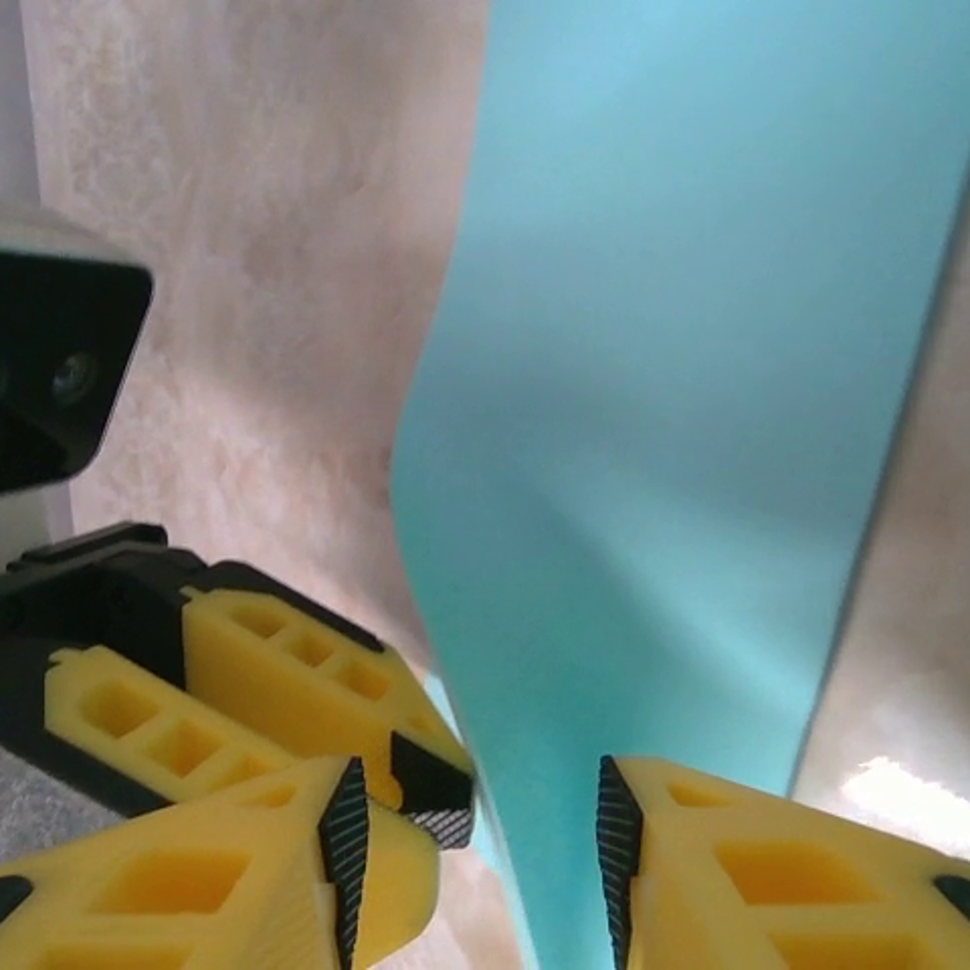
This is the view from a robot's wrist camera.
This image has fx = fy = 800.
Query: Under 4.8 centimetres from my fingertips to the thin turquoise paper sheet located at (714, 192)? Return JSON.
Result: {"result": false}
